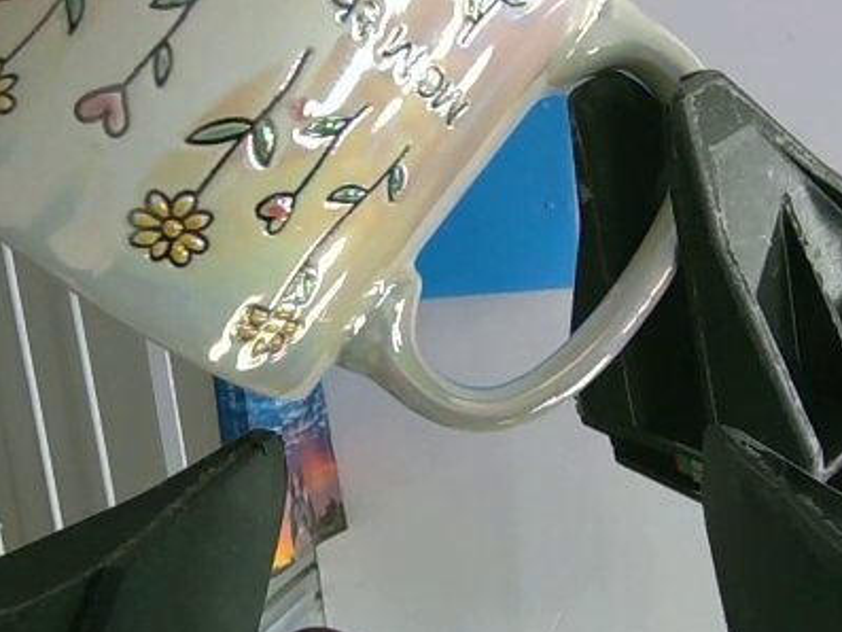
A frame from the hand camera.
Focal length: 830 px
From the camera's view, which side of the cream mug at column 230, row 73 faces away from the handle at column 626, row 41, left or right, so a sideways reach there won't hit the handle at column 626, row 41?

Left.

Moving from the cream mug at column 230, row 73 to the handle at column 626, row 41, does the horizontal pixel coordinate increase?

Yes.

